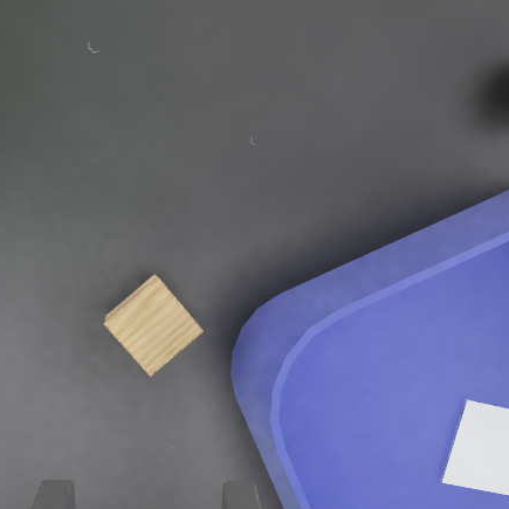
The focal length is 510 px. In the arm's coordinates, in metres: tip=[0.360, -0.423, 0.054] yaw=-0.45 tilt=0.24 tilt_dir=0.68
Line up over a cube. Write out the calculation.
Cube: at (152, 325)
Going straight down, the gripper lands at: (137, 387)
Offset right in the image ≈ 0.006 m
Offset up in the image ≈ 0.042 m
Image right, in the arm's axes = (cos(yaw), sin(yaw)) = (cos(-0.45), sin(-0.45)) = (0.900, -0.435)
Image up, in the arm's axes = (-sin(yaw), cos(yaw)) = (0.435, 0.900)
Move = offset right × image right + offset up × image up = 0.006 × (0.900, -0.435) + 0.042 × (0.435, 0.900) = (0.024, 0.035) m
New position = tip + move = (0.360, -0.423) + (0.024, 0.035) = (0.384, -0.388) m
Length of the move = √(0.024² + 0.035²) = 0.042 m
Lined up before moving (within 0.02 m)? 0.042 ≥ 0.02, so no
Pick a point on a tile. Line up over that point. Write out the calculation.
Tile: at (481, 449)
Going straight down, the gripper lands at: (137, 387)
Offset right in the image ≈ 0.221 m
Offset up in the image ≈ -0.044 m
Image right, in the arm's axes = (cos(yaw), sin(yaw)) = (cos(-0.45), sin(-0.45)) = (0.900, -0.435)
Image up, in the arm's axes = (-sin(yaw), cos(yaw)) = (0.435, 0.900)
Move = offset right × image right + offset up × image up = 0.221 × (0.900, -0.435) + (-0.044) × (0.435, 0.900) = (0.180, -0.136) m
New position = tip + move = (0.360, -0.423) + (0.180, -0.136) = (0.540, -0.559) m
Length of the move = √(0.180² + (-0.136)²) = 0.226 m
Lined up before moving (within 0.02 m)? 0.226 ≥ 0.02, so no
